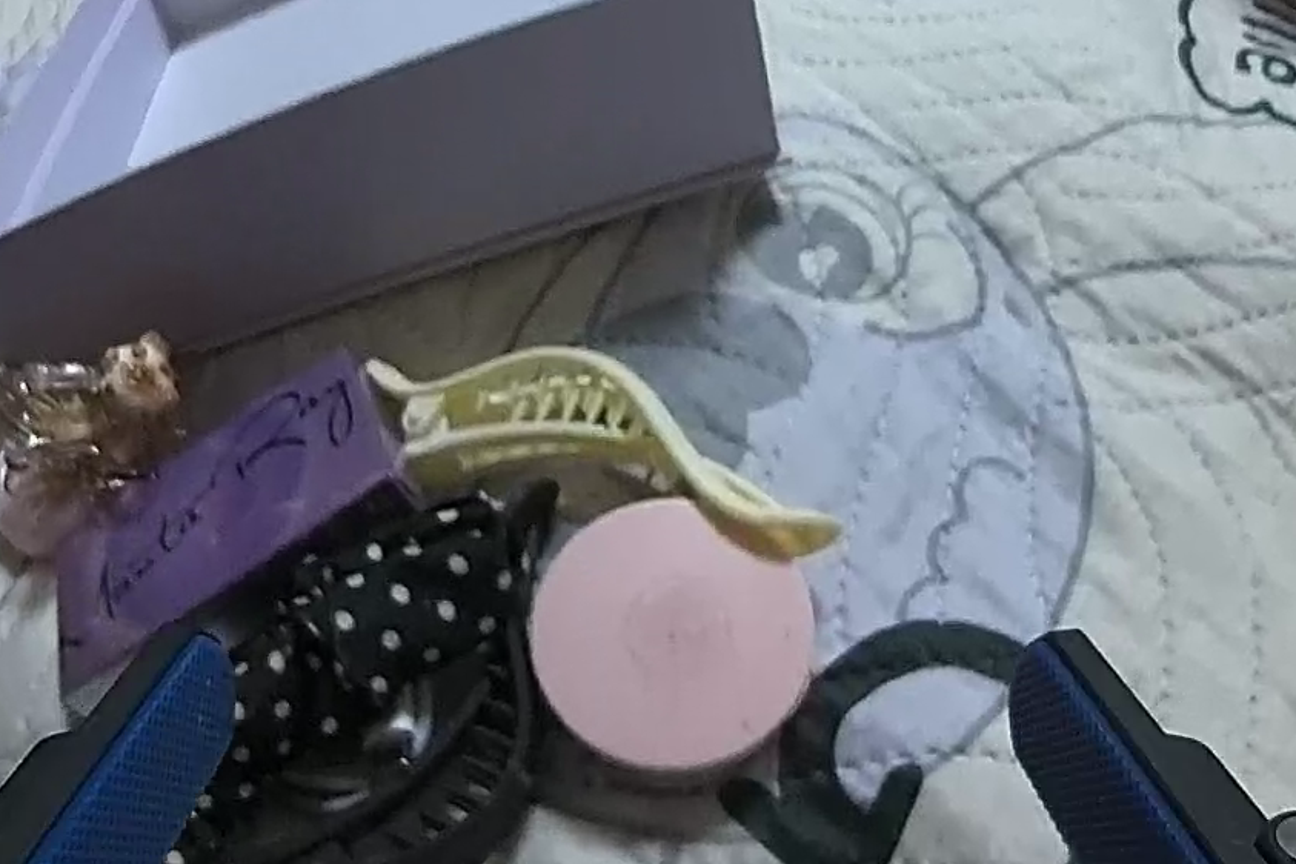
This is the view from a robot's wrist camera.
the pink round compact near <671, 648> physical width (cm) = 5
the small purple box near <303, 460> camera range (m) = 0.18
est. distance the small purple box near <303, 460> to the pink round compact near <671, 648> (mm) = 83
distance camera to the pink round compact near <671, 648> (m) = 0.16
